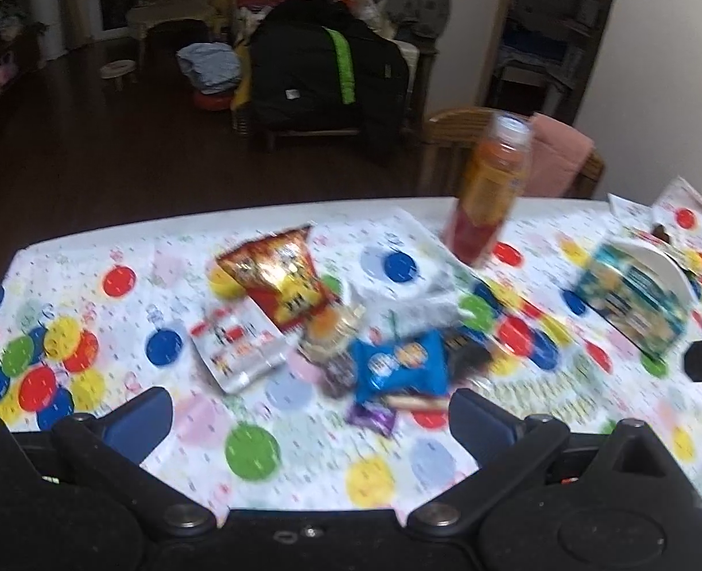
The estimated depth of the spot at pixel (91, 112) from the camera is two hundred twenty-one centimetres.
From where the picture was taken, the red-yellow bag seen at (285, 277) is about forty centimetres away.
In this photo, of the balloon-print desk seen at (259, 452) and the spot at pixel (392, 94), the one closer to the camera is the balloon-print desk seen at (259, 452).
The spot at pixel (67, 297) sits forty centimetres from the camera.
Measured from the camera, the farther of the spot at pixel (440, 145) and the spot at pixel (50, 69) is the spot at pixel (50, 69).
